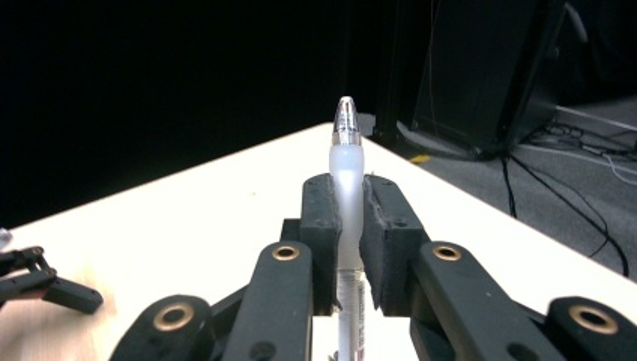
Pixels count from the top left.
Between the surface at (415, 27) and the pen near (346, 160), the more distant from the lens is the surface at (415, 27).
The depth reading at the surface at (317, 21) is 115 cm.
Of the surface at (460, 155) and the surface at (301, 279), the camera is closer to the surface at (301, 279).
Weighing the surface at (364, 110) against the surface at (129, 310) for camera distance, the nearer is the surface at (129, 310).
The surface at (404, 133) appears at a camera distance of 186 cm.
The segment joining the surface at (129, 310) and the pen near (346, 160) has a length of 29 cm.
